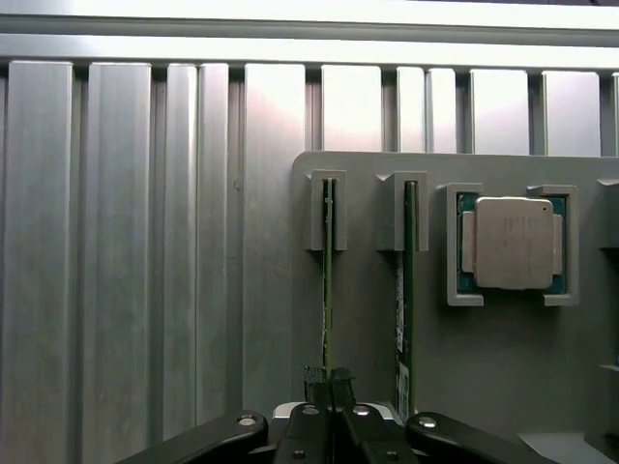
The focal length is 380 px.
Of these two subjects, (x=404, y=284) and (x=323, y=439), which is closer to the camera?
(x=323, y=439)

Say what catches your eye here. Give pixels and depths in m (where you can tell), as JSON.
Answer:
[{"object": "ram", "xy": [327, 289]}, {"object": "grey holder", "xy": [362, 308], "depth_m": 0.187}]

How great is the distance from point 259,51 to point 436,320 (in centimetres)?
16.5

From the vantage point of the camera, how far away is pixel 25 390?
7.35 inches

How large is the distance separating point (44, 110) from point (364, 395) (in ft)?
0.705

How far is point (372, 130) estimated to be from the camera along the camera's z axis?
0.649 ft

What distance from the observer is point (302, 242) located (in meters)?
0.190

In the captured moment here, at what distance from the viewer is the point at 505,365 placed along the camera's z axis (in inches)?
7.46

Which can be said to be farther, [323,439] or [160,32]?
[160,32]

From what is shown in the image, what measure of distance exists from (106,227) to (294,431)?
0.151 m

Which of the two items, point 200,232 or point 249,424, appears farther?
point 200,232

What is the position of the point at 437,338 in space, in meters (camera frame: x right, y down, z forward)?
(0.064, 0.051, 0.188)

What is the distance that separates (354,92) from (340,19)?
1.57 inches

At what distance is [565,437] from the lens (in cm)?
19.0

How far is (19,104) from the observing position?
191 mm

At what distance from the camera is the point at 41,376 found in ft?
0.614

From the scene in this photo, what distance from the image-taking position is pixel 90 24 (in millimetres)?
194

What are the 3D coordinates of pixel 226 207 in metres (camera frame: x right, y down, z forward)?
(-0.042, -0.015, 0.194)
